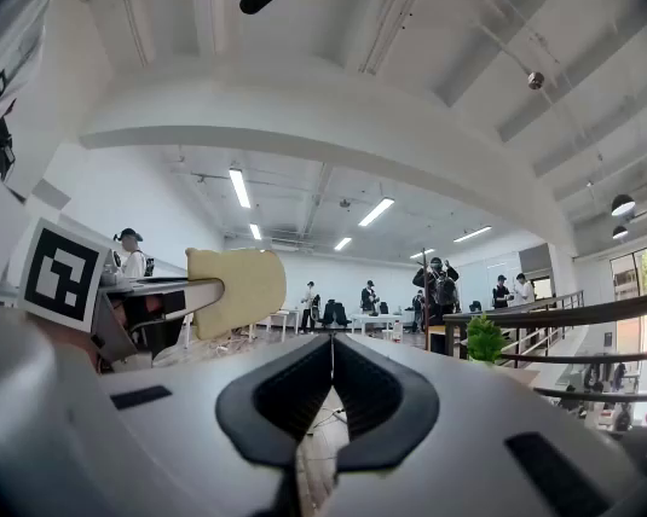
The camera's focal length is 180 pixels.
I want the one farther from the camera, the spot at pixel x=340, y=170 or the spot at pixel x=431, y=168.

The spot at pixel x=340, y=170

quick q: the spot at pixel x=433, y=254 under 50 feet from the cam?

Yes

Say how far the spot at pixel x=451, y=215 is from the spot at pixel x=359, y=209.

9.3 feet

